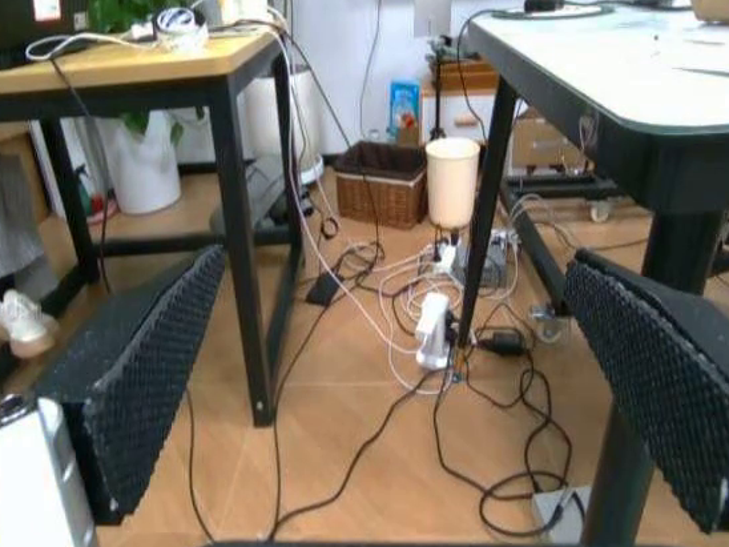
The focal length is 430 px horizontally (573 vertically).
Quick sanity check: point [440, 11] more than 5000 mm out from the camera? no
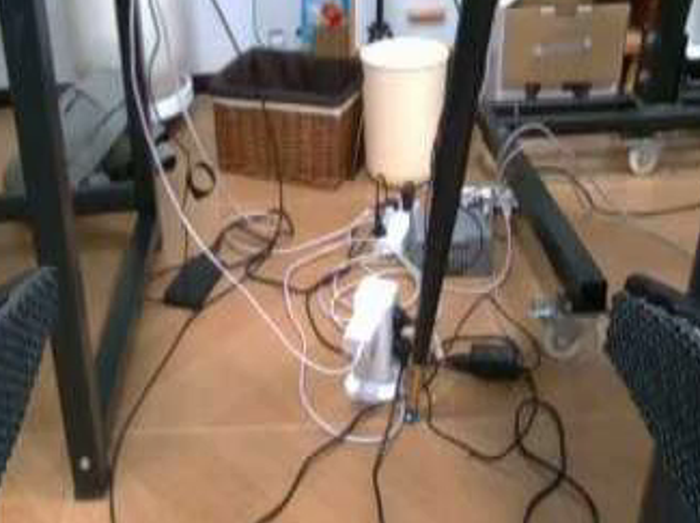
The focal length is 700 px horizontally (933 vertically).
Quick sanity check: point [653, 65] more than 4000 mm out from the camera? no
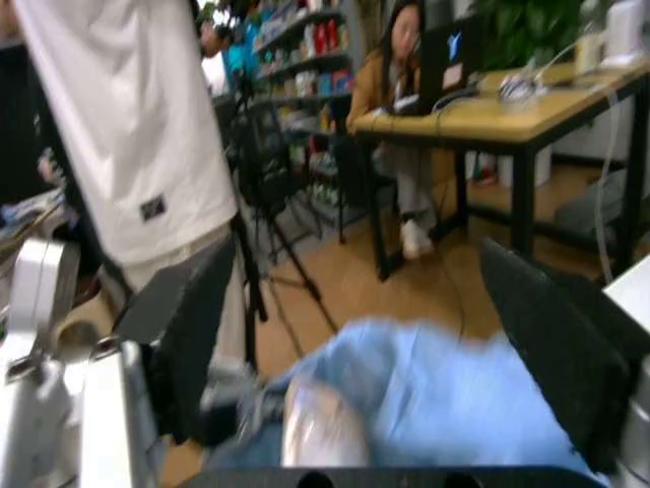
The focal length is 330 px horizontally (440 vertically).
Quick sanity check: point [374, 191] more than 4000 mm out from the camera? no
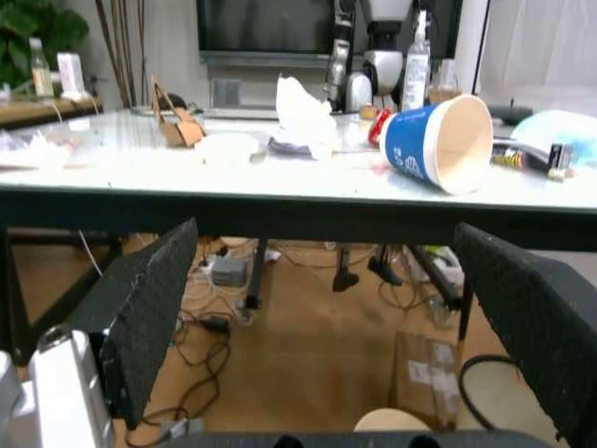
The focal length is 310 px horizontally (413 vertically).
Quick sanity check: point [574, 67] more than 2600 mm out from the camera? no
